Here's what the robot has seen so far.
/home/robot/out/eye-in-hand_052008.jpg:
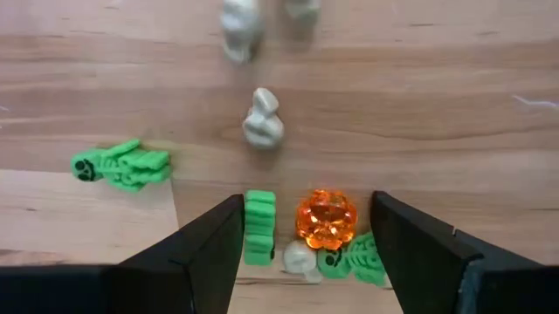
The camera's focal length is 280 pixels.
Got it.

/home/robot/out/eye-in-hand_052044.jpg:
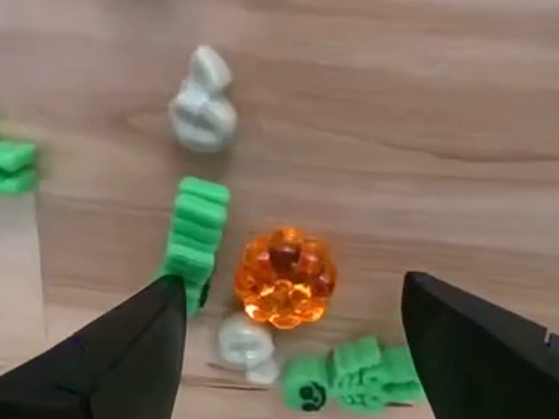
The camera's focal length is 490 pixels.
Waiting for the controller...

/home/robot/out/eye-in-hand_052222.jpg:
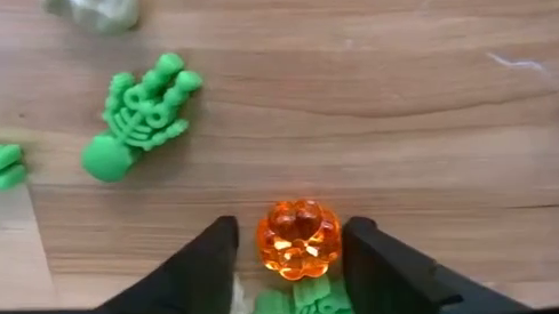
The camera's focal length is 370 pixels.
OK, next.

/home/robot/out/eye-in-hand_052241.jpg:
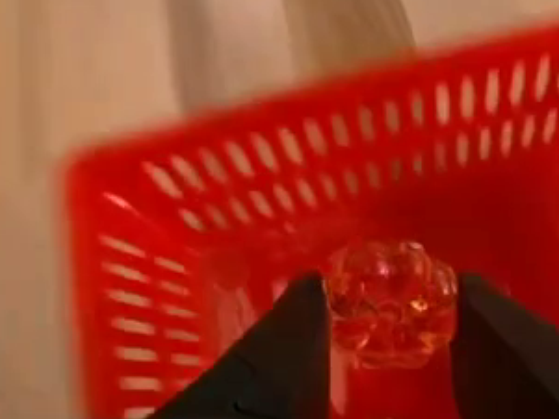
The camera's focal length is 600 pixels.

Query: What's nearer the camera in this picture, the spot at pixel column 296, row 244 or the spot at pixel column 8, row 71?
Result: The spot at pixel column 296, row 244.
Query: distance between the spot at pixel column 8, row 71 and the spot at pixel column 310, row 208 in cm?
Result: Approximately 12.8 cm.
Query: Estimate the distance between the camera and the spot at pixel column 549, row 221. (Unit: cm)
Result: Approximately 17.4 cm.
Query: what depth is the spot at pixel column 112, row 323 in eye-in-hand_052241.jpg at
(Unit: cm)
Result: Approximately 14.0 cm.
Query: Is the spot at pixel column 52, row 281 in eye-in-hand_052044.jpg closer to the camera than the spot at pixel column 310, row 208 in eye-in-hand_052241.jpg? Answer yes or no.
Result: Yes.
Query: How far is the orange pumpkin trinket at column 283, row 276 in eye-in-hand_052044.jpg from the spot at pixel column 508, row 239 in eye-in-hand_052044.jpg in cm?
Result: Approximately 5.1 cm.
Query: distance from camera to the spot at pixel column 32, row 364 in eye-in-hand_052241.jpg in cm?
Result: Approximately 19.0 cm.
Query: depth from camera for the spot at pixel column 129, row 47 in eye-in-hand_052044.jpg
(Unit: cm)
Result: Approximately 9.6 cm.
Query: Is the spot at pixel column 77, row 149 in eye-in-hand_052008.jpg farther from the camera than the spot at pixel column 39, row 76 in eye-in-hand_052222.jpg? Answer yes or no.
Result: Yes.
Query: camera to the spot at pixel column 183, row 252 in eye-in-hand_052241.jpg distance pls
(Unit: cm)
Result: Approximately 18.3 cm.
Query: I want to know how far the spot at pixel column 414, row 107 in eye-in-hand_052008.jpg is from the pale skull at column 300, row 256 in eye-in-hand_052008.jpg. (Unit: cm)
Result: Approximately 7.0 cm.
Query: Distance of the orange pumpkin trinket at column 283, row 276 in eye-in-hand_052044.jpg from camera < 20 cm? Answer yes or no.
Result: Yes.
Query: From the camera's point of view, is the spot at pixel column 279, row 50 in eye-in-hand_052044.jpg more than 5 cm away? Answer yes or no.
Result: Yes.
